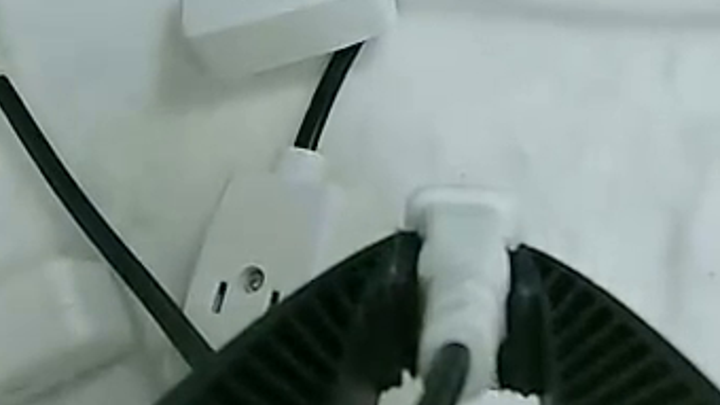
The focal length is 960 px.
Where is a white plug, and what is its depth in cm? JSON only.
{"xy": [462, 295], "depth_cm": 12.2}
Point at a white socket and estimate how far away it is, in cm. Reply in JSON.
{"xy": [261, 251], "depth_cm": 20.7}
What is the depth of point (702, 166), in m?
0.219
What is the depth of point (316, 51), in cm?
23.0
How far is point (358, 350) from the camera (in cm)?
11.2
